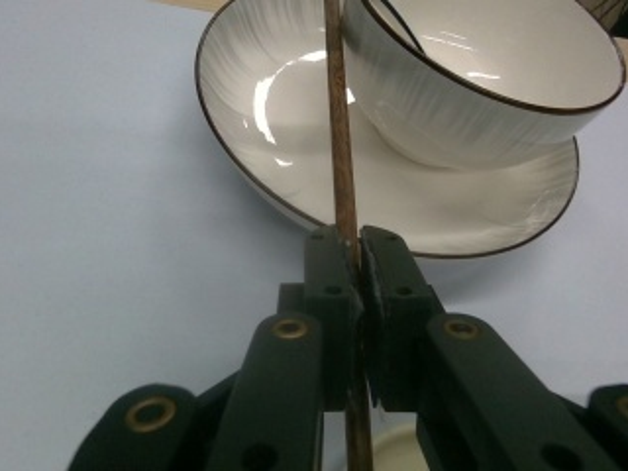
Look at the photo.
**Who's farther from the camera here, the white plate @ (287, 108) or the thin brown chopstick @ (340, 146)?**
the white plate

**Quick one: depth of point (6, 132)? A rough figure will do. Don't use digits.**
eighteen centimetres

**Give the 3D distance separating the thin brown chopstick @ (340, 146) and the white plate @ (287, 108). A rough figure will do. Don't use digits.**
nine centimetres

